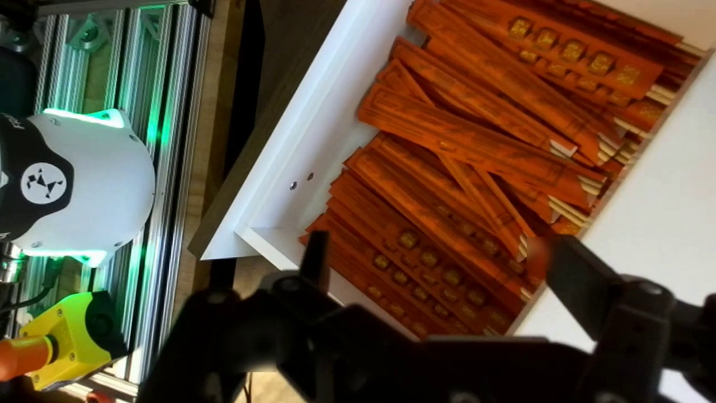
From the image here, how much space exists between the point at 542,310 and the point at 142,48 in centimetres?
51.2

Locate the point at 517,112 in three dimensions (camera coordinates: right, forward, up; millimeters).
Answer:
(135, 355, 78)

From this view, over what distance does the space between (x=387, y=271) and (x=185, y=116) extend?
0.298m

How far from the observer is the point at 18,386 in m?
0.448

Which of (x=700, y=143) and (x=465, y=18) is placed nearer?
(x=700, y=143)

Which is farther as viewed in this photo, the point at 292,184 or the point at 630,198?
the point at 292,184

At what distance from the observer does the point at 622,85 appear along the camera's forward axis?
1.069 feet

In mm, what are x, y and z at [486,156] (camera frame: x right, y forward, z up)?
(111, 363, 41)

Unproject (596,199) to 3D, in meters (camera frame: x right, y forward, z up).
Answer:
(0.190, 0.333, 0.003)

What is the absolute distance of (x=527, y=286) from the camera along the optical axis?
35.6cm

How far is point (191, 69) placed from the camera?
1.582ft

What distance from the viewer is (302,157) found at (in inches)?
15.29

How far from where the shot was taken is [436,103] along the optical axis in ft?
1.294

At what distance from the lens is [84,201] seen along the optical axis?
1.318 ft

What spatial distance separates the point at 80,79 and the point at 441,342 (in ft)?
2.117

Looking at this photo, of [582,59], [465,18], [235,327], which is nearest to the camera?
[235,327]

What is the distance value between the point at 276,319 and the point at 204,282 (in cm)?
43.7

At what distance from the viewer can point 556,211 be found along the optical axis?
0.350 metres

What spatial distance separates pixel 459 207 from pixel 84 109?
520mm

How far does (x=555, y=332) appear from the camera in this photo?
0.739 ft

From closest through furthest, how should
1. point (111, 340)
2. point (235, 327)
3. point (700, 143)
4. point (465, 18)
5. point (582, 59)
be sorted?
point (235, 327)
point (700, 143)
point (582, 59)
point (465, 18)
point (111, 340)

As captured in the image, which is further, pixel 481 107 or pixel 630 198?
pixel 481 107

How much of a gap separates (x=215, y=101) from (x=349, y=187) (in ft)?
0.684
